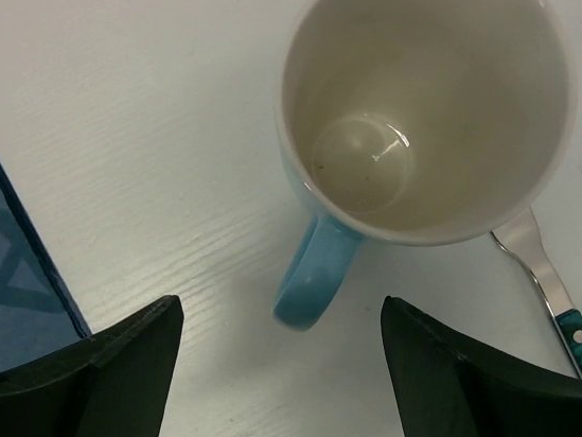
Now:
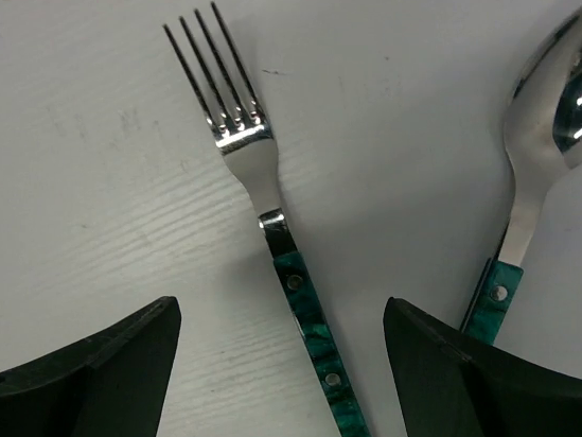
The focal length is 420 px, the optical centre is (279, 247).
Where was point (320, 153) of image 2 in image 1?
[570, 229]
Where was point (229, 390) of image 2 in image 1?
out of view
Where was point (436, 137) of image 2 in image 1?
out of view
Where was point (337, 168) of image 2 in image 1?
out of view
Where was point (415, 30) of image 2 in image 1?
out of view
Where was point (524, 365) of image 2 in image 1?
on the gripper
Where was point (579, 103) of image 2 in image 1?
out of view
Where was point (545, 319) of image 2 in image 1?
out of view
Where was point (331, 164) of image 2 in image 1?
[580, 237]
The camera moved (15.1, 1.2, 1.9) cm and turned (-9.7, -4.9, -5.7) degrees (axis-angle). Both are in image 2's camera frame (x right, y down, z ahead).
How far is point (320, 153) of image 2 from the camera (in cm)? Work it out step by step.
In image 1: (570, 229)
Lens distortion: small
Without the rotation = (570, 229) rotated by (9.7, 4.9, 5.7) degrees = (636, 187)
Disparity in x = 636 − 320 = 316 px
Pixels from centre = 636 − 279 = 357 px
Depth = (focal length × move right − pixels from centre × move ahead) / disparity = (420 × 15.1 − 357 × 1.9) / 316 = (6342 − 678.3) / 316 = 5663.7 / 316 = 17.9 cm
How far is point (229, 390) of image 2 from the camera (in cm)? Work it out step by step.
In image 1: out of view, so can't triangulate
Estimated depth ≈ 19.7 cm
